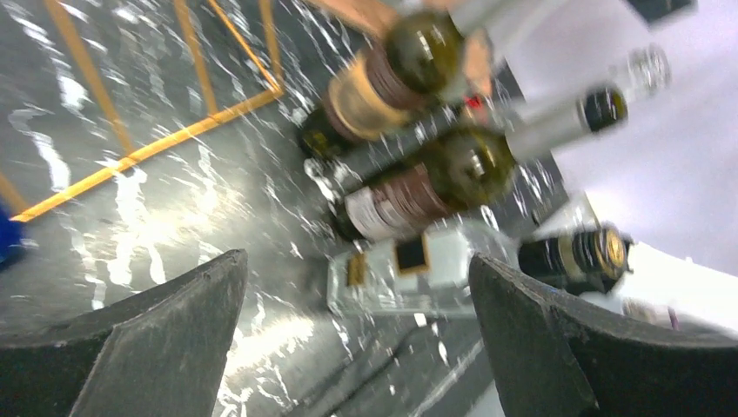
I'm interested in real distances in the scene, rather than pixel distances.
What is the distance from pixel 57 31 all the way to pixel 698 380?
1.492ft

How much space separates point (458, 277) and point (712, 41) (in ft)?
2.130

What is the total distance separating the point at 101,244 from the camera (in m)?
0.307

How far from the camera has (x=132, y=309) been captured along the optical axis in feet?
0.282

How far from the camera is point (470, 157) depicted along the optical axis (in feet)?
0.934

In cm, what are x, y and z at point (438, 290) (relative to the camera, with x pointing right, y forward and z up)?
(5.5, 27.0, -5.6)

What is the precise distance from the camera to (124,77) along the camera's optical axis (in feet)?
1.139

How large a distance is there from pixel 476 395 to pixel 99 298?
1.457ft

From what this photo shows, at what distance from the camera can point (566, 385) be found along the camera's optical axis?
0.079m

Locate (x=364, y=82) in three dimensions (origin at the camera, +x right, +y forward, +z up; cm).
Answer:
(0.2, 32.3, 11.1)

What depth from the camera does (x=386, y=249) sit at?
0.322 metres

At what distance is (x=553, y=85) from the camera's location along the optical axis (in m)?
0.739

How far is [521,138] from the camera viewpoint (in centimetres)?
26.2

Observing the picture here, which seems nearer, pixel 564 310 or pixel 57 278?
pixel 564 310

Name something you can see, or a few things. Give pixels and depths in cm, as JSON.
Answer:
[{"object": "rack", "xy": [157, 146], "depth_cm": 34.9}, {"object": "dark bottles", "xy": [435, 178], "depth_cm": 30.3}]

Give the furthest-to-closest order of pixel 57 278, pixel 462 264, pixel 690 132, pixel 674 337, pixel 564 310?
pixel 690 132
pixel 57 278
pixel 462 264
pixel 564 310
pixel 674 337

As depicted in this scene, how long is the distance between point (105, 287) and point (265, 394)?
0.549 ft

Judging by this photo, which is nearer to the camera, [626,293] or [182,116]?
[182,116]
